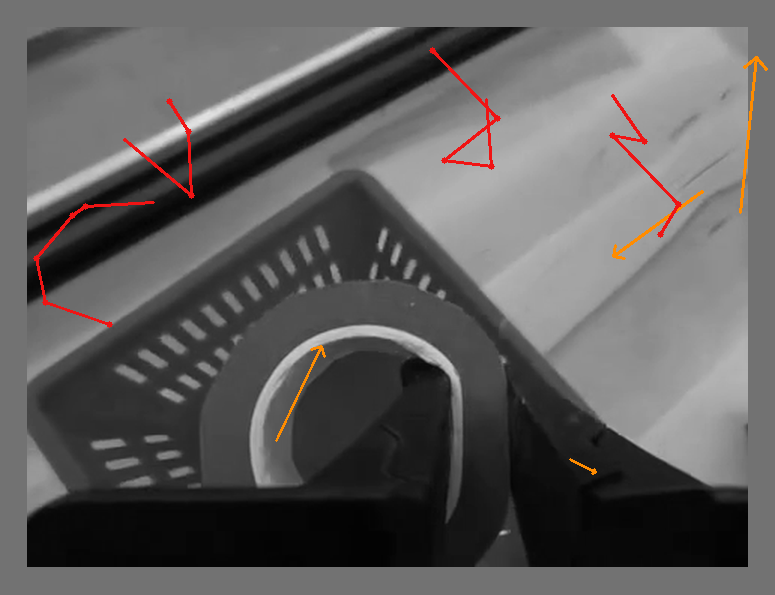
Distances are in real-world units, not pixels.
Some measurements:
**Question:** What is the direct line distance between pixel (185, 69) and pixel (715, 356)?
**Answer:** 26.7 centimetres

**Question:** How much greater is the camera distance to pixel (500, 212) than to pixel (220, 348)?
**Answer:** 5.3 centimetres

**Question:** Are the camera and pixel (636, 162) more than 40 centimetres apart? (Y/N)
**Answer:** N

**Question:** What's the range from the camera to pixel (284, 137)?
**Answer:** 20.7 centimetres

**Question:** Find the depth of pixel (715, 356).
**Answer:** 19.5 centimetres

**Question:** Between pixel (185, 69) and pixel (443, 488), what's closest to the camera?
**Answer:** pixel (443, 488)

